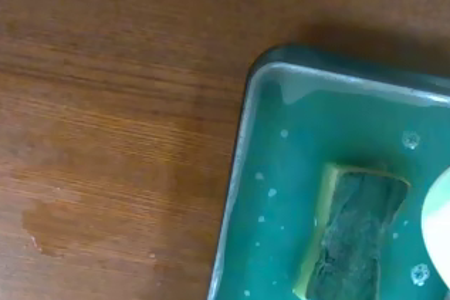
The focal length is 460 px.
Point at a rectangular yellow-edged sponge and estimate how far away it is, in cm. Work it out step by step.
Position in the image: (357, 236)
Endpoints: (314, 227), (382, 247)
Span in the image = √((382 - 314)² + (247 - 227)²) = 71 px
Actual span ≈ 4.6 cm
Distance from the camera = focal length · actual span / span in the image = 460 · 4.6 / 71 = 29.8 cm
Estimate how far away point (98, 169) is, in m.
0.31
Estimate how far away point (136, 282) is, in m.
0.32
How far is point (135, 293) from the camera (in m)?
0.33
